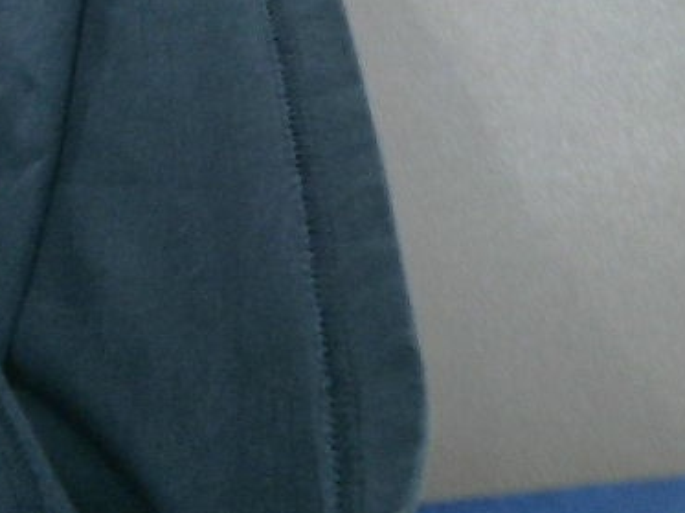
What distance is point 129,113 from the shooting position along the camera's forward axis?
23.0cm

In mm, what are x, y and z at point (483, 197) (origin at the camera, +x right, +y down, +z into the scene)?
(36, -15, 221)

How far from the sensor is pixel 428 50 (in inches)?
9.33

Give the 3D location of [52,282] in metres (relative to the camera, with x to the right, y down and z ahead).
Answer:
(-0.074, 0.007, 0.213)

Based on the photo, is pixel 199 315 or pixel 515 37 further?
pixel 515 37

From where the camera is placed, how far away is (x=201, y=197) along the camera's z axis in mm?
221

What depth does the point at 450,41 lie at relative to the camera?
0.776ft

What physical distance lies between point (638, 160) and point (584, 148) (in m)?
0.01

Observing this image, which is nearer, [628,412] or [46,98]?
[628,412]

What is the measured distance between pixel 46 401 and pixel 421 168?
0.368 feet

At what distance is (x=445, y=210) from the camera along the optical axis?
0.22 m

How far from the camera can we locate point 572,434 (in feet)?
0.66

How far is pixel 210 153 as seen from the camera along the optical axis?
225 millimetres

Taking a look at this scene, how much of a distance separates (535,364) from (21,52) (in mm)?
162

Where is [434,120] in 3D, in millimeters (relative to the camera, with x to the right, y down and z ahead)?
(25, -37, 230)

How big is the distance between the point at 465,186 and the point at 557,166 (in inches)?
0.92

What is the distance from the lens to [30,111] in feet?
0.74

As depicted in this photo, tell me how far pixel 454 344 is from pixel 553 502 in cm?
4.1

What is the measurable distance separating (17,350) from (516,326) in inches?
4.84

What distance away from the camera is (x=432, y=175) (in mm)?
225

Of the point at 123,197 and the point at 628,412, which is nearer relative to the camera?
the point at 628,412
